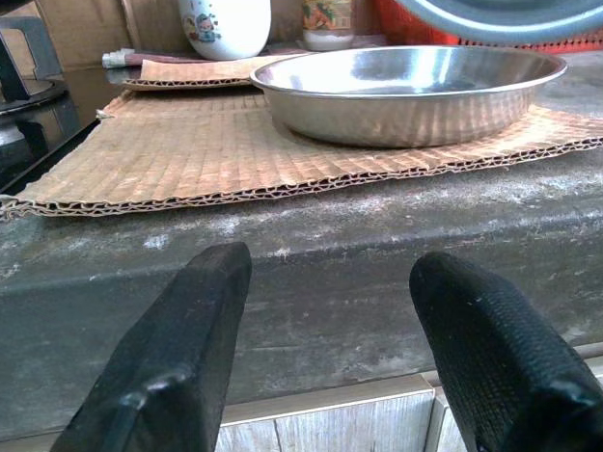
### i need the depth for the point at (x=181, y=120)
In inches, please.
9.9

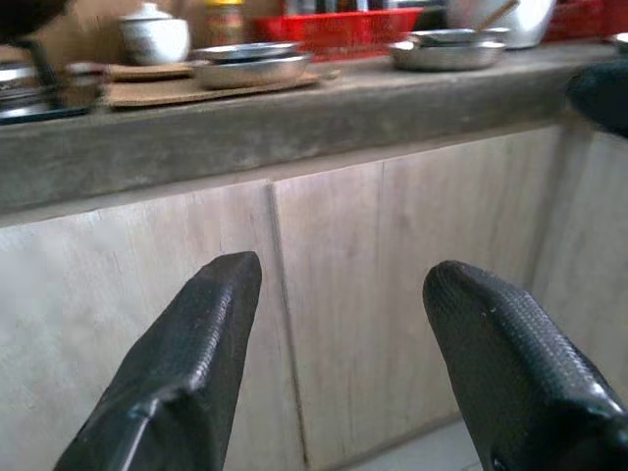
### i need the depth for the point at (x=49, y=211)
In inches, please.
16.3

